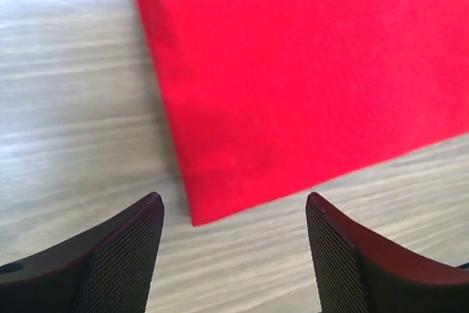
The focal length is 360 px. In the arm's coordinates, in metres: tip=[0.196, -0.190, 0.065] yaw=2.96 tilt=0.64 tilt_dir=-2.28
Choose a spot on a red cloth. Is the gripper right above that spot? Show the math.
Red cloth: pixel (317, 54)
Where the gripper would land: (204, 164)
Offset right in the image ~ 0.065 m
Offset up in the image ~ 0.055 m
Image right, in the arm's axes = (cos(yaw), sin(yaw)) = (cos(2.96), sin(2.96)) = (-0.984, 0.181)
Image up, in the arm's axes = (-sin(yaw), cos(yaw)) = (-0.181, -0.984)
Move = offset right * image right + offset up * image up = 0.065 * (-0.984, 0.181) + 0.055 * (-0.181, -0.984) = (-0.074, -0.042) m
Goal = tip + move = (0.196, -0.190) + (-0.074, -0.042) = (0.122, -0.232) m
Distance to move = sqrt((-0.074)**2 + (-0.042)**2) = 0.085 m
Lined up (within 0.02 m)? 0.085 >= 0.02, so no
